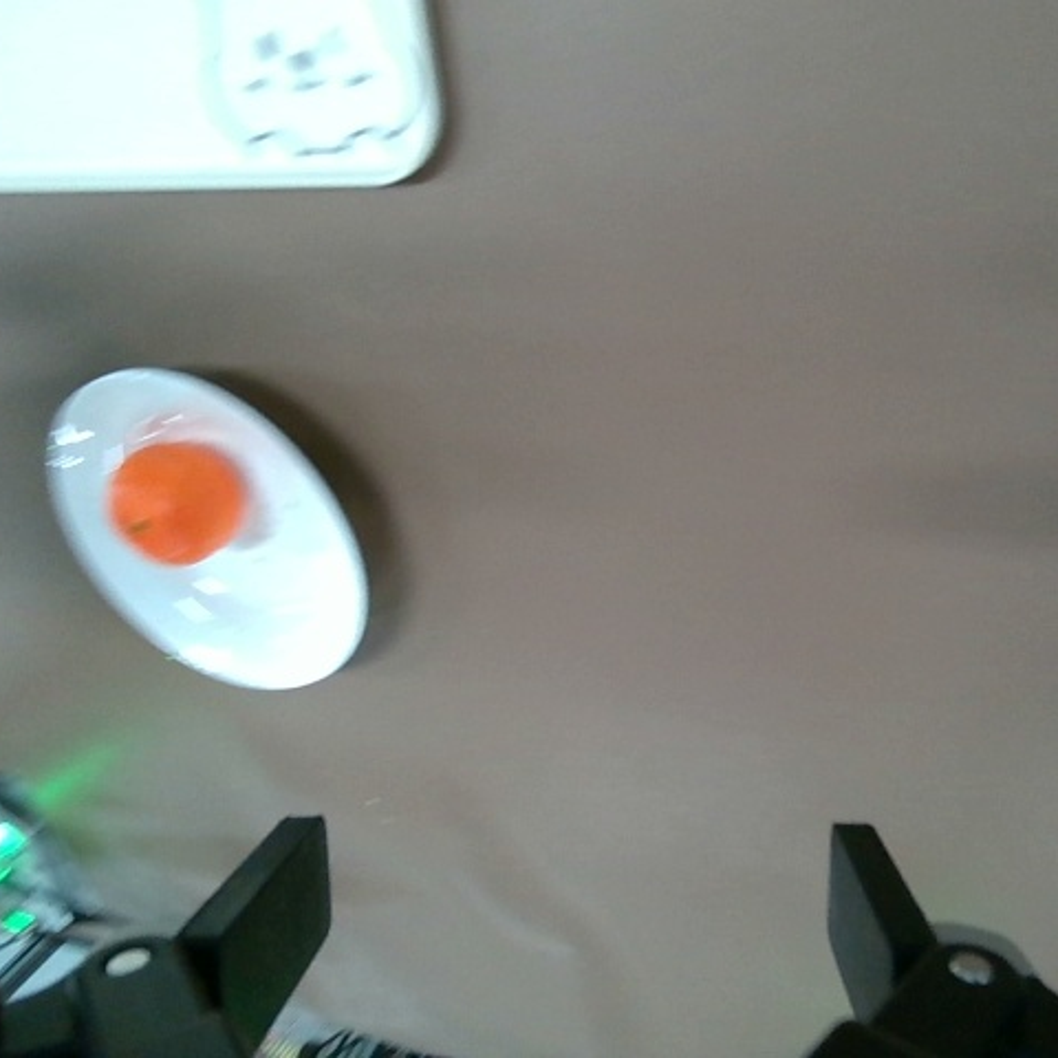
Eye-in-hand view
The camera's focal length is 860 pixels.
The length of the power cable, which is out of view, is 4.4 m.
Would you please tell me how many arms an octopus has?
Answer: An octopus has eight arms.
What's the grasp width for the orange at pixel (177, 499)? Use centimetres. A rough figure will do. Digits only.
Answer: 8
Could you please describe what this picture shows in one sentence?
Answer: A robot gripper is held over a brownish surface with a round orange fruit in a white oval dish, part of a white tray-like object with faint markings, and some green lights at the lower left.
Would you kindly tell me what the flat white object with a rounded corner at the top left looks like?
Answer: A white tray or board
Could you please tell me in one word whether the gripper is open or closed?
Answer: Open
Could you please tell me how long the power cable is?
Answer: 4.4 m
